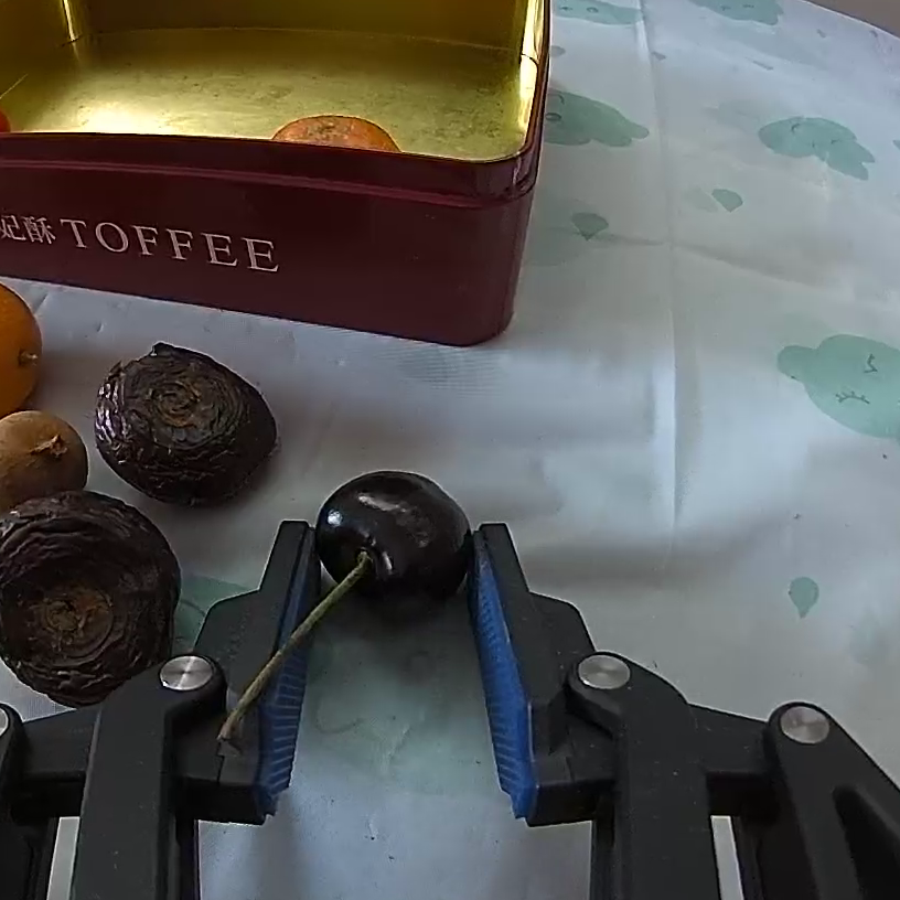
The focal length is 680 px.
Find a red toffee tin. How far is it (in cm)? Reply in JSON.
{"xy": [199, 239], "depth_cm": 15.4}
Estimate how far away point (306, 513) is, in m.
0.136
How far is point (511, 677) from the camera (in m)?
0.081
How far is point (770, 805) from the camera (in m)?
0.058
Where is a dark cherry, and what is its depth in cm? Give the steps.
Location: (393, 528)
Endpoints: (314, 526), (467, 539)
Apparent size = sqrt((467 - 314)**2 + (539 - 526)**2) = 154 px
Physical size ~ 2.7 cm
Depth = focal length * physical size / apparent size = 680 * 2.7 / 154 = 11.9 cm
